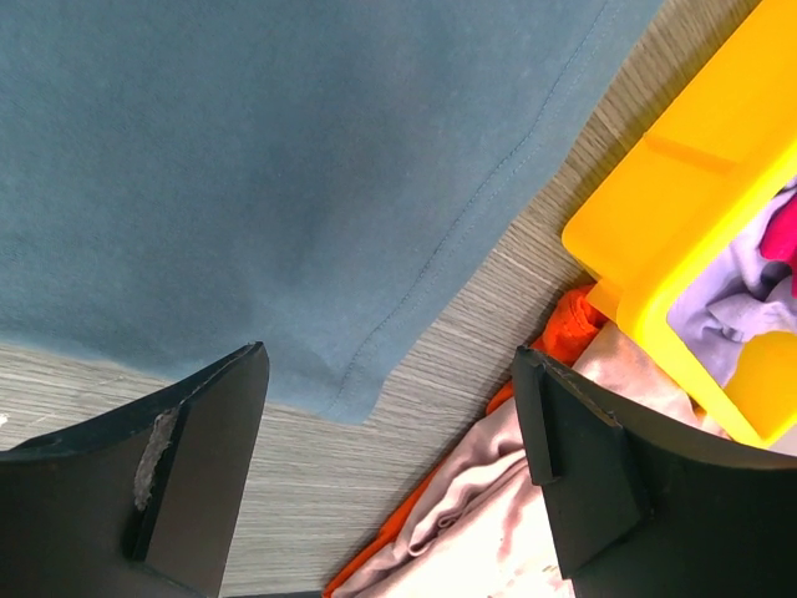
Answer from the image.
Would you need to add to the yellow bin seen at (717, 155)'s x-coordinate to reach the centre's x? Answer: no
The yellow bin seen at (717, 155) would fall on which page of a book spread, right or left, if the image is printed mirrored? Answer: left
